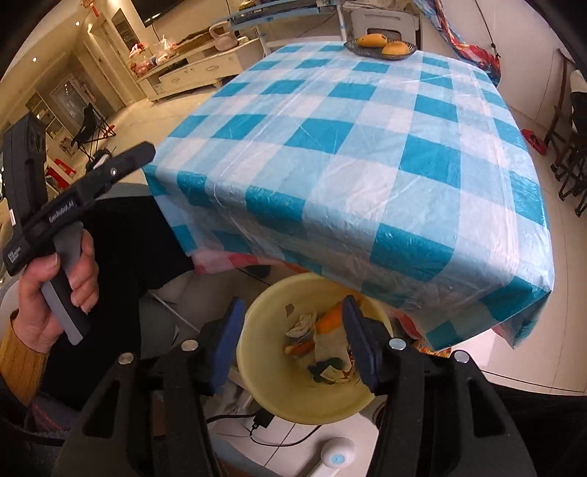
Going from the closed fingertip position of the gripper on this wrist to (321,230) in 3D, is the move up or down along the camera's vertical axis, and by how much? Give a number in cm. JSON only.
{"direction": "up", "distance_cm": 4.8}

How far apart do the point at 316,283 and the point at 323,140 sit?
0.210 metres

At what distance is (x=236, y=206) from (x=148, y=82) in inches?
108.91

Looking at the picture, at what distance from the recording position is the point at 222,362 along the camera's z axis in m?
0.079

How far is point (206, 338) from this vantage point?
84mm

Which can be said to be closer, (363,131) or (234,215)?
(363,131)

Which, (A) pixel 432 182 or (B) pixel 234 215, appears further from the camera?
(B) pixel 234 215

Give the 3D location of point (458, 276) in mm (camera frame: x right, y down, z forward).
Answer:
(120, 22, 131)

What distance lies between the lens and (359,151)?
18.1 cm

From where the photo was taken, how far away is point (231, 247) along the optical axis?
1.121 feet

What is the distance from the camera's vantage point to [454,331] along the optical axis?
0.187m

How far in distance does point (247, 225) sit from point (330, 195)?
0.107 meters

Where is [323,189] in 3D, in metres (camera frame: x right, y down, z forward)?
(0.023, -0.043, 0.168)

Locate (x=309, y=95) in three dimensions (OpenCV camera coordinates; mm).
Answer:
(21, -199, 250)

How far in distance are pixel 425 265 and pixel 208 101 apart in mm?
406

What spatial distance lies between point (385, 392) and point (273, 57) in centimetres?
58.3

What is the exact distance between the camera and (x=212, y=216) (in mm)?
267

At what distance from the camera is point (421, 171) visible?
0.512 feet

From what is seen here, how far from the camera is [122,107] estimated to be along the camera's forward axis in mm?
2797

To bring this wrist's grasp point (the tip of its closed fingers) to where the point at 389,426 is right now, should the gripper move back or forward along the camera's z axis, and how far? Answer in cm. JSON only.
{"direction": "back", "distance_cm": 8.8}

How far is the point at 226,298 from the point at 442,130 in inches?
23.63

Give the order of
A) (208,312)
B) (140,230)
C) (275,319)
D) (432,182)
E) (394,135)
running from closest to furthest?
(432,182)
(394,135)
(140,230)
(275,319)
(208,312)

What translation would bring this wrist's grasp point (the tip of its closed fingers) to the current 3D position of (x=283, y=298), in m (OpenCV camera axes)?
(-0.018, 0.049, 0.235)

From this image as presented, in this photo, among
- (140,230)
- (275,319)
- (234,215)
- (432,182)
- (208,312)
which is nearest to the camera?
(432,182)

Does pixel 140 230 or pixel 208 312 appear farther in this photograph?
pixel 208 312

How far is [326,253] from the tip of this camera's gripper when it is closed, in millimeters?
88

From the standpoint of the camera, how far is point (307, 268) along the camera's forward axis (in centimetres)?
28.1
